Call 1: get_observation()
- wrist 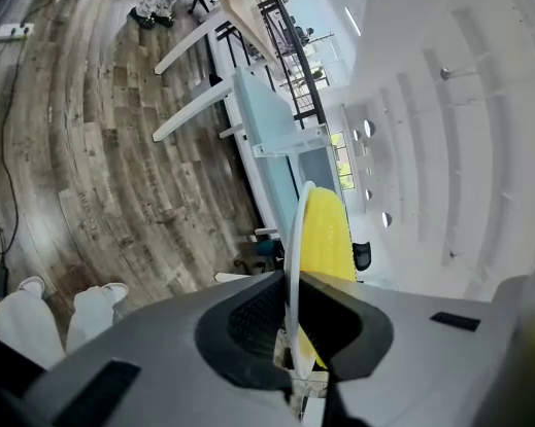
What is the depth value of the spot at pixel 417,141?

3.01 metres

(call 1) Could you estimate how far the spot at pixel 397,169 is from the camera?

4.60 metres

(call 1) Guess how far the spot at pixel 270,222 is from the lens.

1.88 metres

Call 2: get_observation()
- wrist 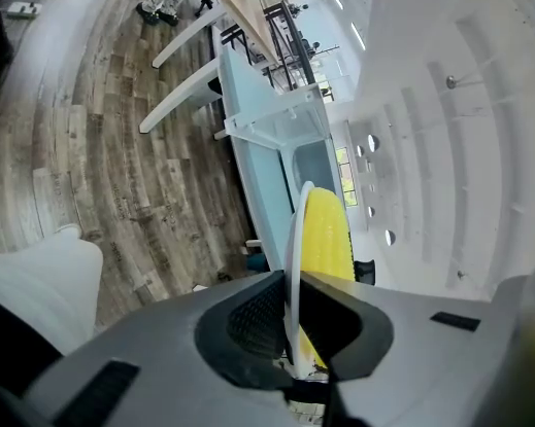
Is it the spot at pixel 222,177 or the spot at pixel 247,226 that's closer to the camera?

The spot at pixel 222,177

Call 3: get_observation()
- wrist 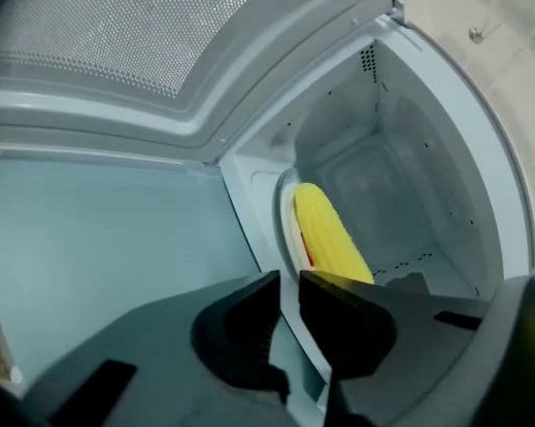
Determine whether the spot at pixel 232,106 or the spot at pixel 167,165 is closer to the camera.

The spot at pixel 232,106

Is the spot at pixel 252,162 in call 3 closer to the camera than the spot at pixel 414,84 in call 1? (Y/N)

Y

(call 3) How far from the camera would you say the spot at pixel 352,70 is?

0.10 metres

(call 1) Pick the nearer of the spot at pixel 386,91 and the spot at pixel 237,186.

The spot at pixel 237,186

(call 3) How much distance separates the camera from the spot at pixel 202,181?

0.18 metres

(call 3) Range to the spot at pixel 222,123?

0.14 metres

